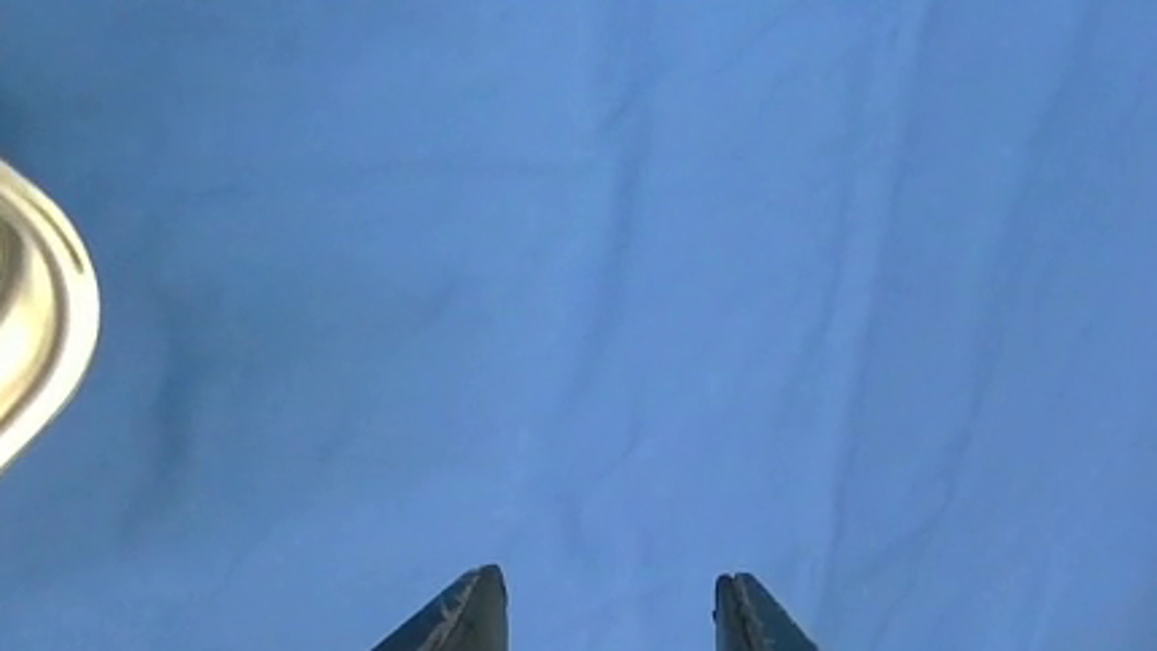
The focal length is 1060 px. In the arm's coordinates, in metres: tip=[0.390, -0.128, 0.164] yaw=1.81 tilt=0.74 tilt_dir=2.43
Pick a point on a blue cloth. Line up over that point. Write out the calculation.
Blue cloth: at (891, 213)
Where the gripper would land: (279, 312)
Error right in the picture ≈ 0.213 m
Error up in the picture ≈ -0.008 m (measured in the arm's xy plane; from this camera angle, the point appears above the landing spot)
Picture right, in the arm's axes = (cos(yaw), sin(yaw)) = (cos(1.81), sin(1.81)) = (-0.237, 0.972)
Picture up, in the arm's axes = (-sin(yaw), cos(yaw)) = (-0.972, -0.237)
Move = error right · picture right + error up · picture up = 0.213 · (-0.237, 0.972) + (-0.008) · (-0.972, -0.237) = (-0.043, 0.209) m
New position = tip + move = (0.390, -0.128) + (-0.043, 0.209) = (0.347, 0.081) m
Length of the move = √((-0.043)² + 0.209²) = 0.213 m
Lined up before moving (within 0.02 m)? 0.213 ≥ 0.02, so no
